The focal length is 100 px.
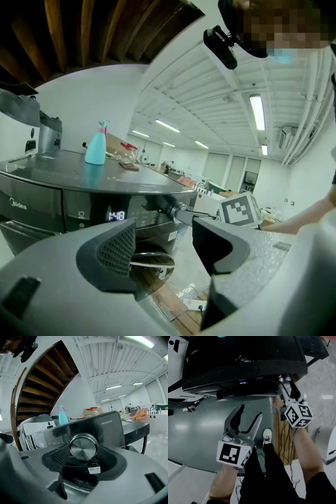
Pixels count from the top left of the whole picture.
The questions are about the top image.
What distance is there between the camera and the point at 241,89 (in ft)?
3.862

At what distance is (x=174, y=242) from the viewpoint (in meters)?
0.313

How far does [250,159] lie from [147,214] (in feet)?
20.635

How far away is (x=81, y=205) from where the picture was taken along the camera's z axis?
133 mm

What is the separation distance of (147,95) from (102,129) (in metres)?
2.950

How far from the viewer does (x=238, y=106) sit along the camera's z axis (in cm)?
185.8

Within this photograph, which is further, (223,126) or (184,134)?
(184,134)

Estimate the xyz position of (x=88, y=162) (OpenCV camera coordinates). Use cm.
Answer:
(-31.5, -2.2, 32.4)

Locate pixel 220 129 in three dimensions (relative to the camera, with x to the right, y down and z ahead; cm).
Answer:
(203.7, -152.3, 342.7)

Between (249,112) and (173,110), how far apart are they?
6.894 feet

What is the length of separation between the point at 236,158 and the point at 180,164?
332.8 centimetres

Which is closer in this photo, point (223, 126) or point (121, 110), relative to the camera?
point (121, 110)

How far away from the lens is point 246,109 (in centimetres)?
159.0

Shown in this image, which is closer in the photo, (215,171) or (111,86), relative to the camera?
(111,86)

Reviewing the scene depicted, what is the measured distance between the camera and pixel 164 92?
2.245 metres

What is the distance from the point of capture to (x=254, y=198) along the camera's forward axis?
0.527 feet

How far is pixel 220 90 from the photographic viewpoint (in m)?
1.633
